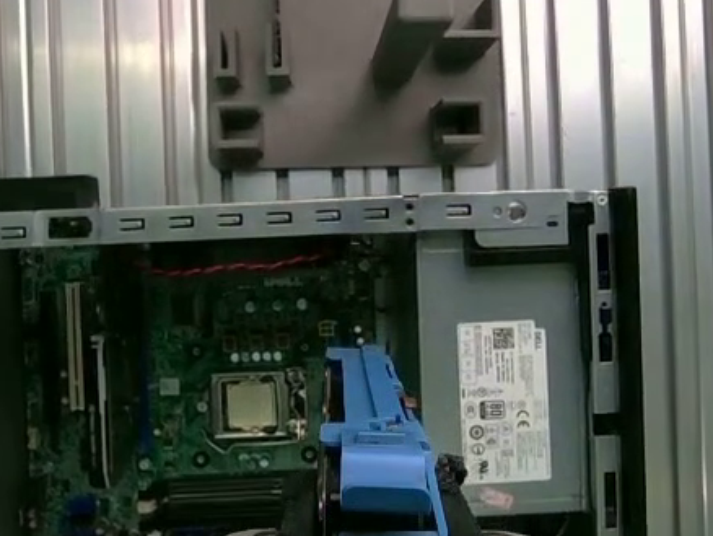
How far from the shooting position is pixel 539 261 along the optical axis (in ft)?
1.01

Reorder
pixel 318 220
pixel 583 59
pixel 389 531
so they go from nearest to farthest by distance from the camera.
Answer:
pixel 389 531, pixel 318 220, pixel 583 59

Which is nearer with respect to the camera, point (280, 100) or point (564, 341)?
point (564, 341)

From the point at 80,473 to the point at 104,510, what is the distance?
0.03m

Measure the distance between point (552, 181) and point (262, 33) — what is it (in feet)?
0.76

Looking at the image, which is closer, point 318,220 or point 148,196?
point 318,220

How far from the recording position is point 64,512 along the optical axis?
0.44m

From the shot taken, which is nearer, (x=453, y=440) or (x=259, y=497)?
(x=453, y=440)

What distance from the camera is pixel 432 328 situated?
12.19 inches

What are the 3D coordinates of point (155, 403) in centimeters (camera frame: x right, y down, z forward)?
(-13.8, 9.3, 44.1)

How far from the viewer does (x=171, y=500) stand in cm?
43.7

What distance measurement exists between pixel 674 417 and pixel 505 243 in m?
0.27

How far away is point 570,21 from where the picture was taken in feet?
1.52

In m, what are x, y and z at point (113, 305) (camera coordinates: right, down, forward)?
(-0.146, 0.022, 0.382)

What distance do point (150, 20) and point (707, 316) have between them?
45.6 cm

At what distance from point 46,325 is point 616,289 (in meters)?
0.36

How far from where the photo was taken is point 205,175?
45.0 cm

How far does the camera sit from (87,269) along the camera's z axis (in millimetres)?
435

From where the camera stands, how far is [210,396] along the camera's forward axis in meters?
0.44

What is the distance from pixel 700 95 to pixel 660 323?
169 millimetres

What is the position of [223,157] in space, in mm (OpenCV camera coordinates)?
(-90, -75, 432)

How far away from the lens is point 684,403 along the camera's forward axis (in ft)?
1.57

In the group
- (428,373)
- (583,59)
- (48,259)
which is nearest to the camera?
(428,373)
